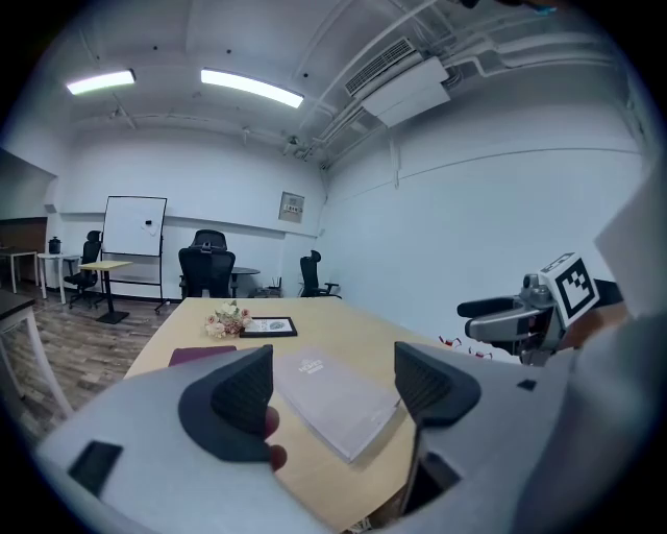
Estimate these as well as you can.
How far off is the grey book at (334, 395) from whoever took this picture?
about 0.25 m
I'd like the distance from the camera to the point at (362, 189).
about 2.22 m
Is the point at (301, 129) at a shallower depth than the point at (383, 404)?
no
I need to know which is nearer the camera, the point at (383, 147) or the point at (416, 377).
the point at (416, 377)
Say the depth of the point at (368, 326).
about 0.70 m
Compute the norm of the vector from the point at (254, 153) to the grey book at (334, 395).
about 3.39 m
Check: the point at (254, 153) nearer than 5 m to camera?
yes
